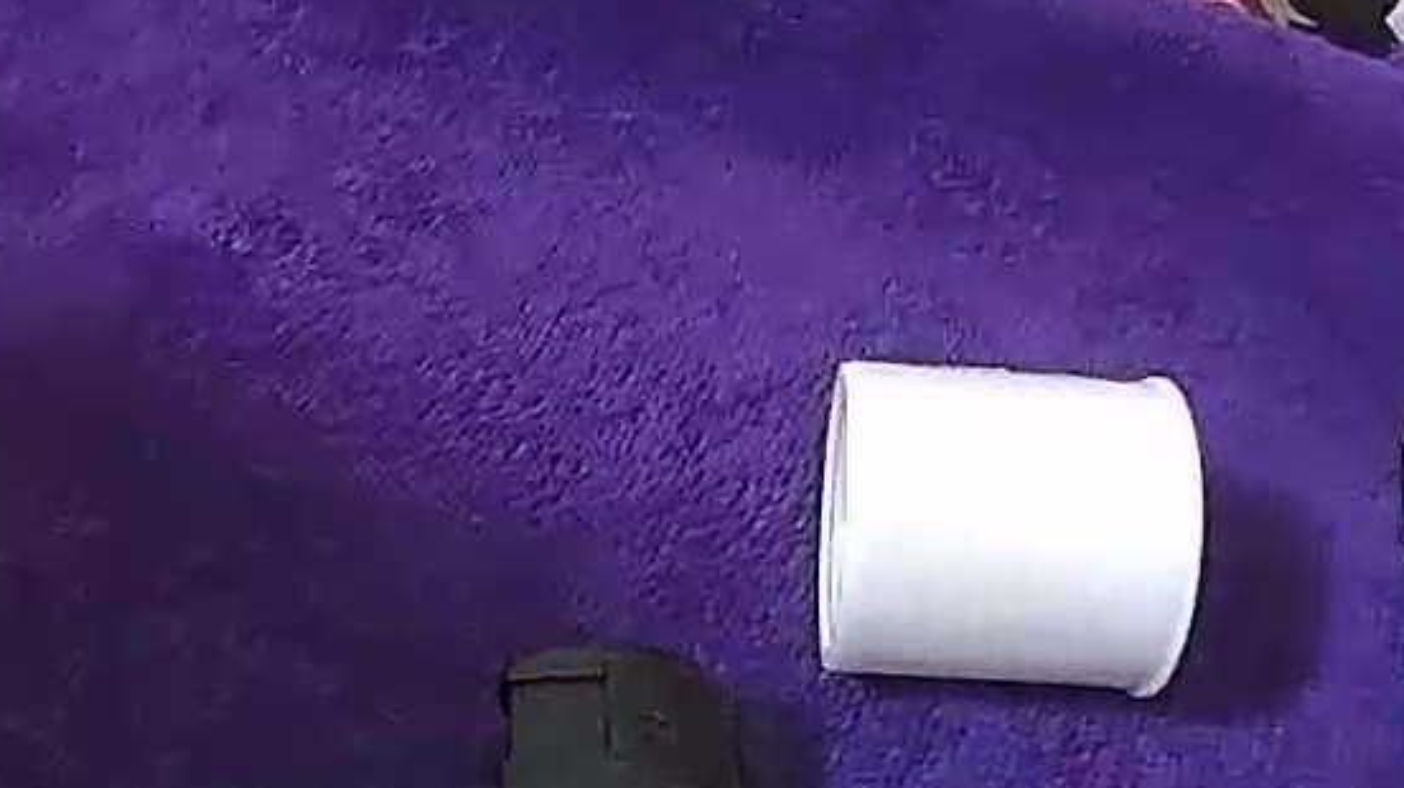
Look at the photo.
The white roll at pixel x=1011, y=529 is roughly 3.3 centimeters across.
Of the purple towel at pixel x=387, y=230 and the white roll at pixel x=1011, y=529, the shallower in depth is the white roll.
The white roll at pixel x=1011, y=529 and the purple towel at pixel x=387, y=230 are 8.8 centimeters apart.
